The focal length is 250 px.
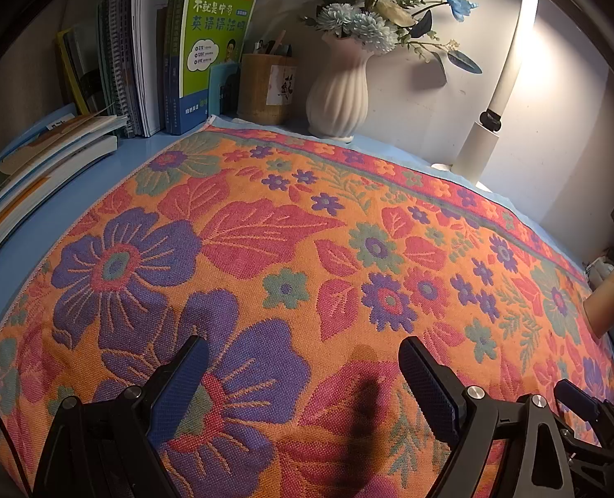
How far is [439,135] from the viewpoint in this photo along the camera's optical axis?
378 mm

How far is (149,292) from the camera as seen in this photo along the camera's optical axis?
0.124 metres

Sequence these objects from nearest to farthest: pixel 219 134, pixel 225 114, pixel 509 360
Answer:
pixel 509 360 < pixel 219 134 < pixel 225 114

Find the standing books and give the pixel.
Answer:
(142, 56)

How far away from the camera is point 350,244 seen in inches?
7.35

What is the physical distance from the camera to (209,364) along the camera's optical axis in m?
0.105

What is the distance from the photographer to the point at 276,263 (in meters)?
0.159

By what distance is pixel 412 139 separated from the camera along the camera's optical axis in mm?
401

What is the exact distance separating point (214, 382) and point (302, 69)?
17.83 inches

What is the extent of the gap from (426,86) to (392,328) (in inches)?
15.87

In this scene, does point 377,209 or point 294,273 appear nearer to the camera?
point 294,273

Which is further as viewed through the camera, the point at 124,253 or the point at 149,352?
the point at 124,253

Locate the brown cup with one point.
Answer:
(267, 89)

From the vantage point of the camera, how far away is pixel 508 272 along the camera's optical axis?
0.210 m

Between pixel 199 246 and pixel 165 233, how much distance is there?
3.0cm

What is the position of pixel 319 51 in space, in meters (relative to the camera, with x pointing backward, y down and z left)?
(-0.331, -0.332, -0.023)

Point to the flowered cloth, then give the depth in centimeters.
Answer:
[278,233], 18.0 centimeters

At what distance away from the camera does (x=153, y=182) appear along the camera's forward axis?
0.198 metres

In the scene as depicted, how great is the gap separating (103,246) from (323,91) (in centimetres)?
32.6

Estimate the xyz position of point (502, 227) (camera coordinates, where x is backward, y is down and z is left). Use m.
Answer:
(-0.255, -0.033, -0.251)
